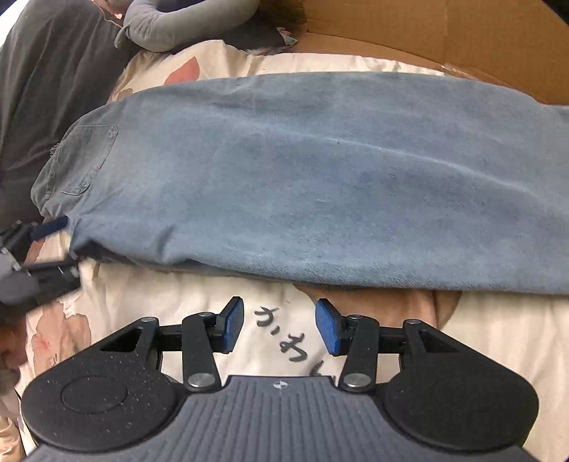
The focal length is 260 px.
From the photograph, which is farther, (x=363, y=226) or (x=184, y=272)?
(x=184, y=272)

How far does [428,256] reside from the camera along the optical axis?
0.517ft

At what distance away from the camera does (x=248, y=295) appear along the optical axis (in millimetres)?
204

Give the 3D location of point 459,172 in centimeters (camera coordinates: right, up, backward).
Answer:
(13.9, 5.7, -16.8)

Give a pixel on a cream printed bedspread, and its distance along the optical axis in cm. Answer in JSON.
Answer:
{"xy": [149, 295], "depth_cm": 23.7}

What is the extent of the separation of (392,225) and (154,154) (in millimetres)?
302

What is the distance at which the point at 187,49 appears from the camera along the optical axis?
1.136ft

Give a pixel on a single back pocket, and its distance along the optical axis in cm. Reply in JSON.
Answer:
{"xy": [85, 160], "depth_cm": 37.2}

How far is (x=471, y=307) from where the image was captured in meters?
0.14

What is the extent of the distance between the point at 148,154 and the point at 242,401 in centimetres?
35.5

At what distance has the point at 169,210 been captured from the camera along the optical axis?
25.6 centimetres

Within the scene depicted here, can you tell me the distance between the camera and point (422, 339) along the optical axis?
0.08 metres

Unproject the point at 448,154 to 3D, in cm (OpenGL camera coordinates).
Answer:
(13.8, 7.6, -17.9)

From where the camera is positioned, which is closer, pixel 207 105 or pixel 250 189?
pixel 250 189

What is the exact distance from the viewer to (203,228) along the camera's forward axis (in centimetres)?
22.9

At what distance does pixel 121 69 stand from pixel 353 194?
0.55 metres

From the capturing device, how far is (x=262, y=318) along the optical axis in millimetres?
193

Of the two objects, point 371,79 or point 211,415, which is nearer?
point 211,415

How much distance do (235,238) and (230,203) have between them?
0.04 meters
